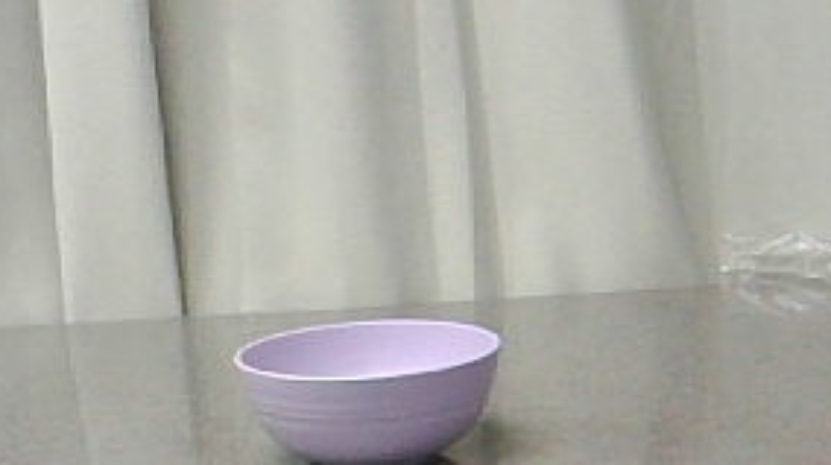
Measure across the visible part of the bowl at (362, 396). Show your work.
Physical size ≈ 11.2 cm
Edges: (256, 405), (489, 386)
Apparent size = √((489 - 256)² + (405 - 386)²) = 234 px
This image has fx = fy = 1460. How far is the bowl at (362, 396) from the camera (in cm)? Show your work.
Depth = focal length × physical size / apparent size = 1460 × 11.2 / 234 = 69.9 cm
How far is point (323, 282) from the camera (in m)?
1.17
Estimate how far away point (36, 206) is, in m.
1.15
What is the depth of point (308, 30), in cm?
112.4
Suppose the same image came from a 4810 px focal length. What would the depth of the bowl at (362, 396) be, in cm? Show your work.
Depth = focal length × physical size / apparent size = 4810 × 11.2 / 234 = 230.2 cm
